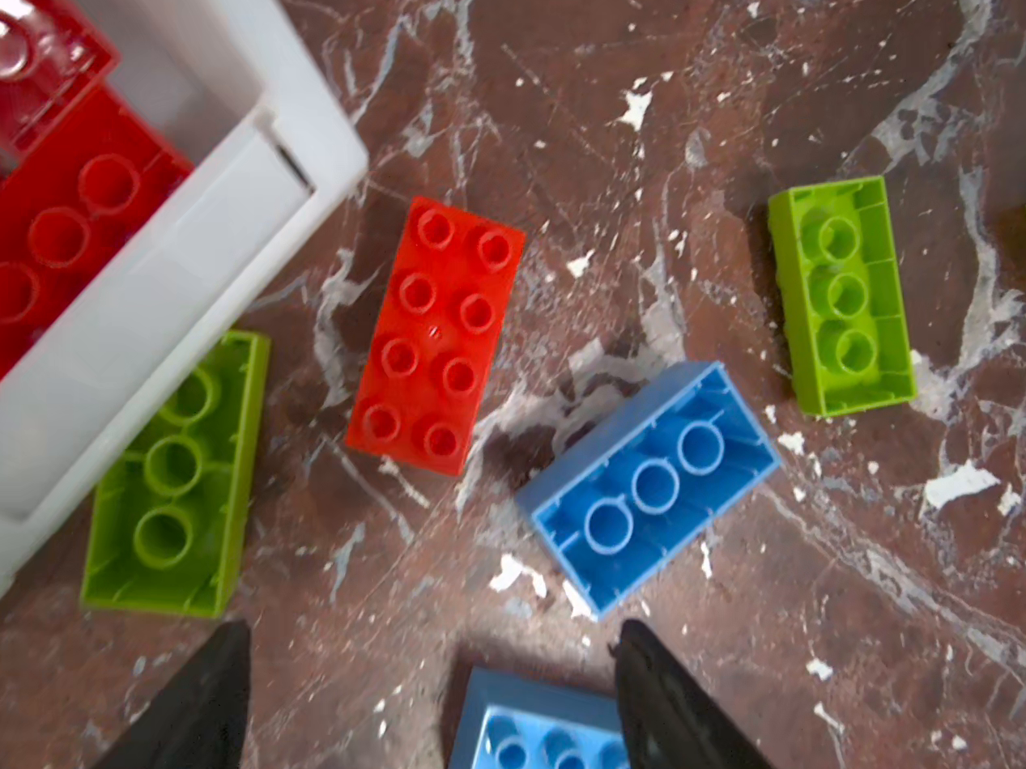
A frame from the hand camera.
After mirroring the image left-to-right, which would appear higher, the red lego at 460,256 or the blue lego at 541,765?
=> the red lego
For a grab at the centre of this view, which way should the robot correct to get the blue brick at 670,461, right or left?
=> right
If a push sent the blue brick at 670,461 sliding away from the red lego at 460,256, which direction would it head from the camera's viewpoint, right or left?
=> right
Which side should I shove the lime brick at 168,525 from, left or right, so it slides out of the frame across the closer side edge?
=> right
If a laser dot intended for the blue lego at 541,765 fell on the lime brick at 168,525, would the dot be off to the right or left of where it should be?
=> left
